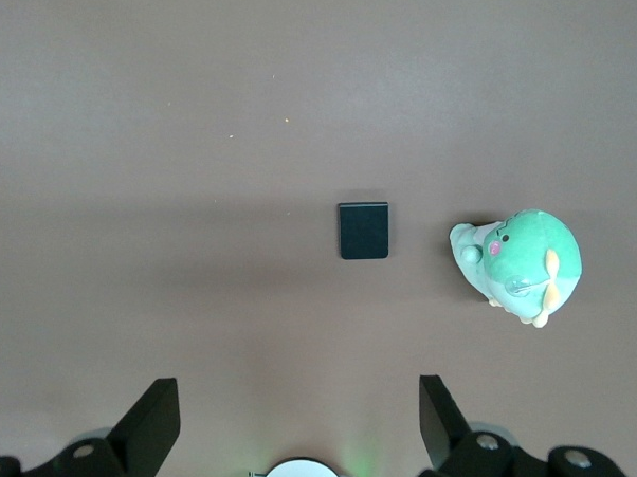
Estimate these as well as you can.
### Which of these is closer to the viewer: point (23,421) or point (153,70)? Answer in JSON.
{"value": "point (153,70)"}

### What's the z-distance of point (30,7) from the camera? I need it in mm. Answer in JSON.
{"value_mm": 565}

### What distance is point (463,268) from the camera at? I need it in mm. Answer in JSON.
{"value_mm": 554}

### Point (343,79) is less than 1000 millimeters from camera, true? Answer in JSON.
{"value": true}

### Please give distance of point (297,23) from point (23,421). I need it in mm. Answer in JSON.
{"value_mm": 798}

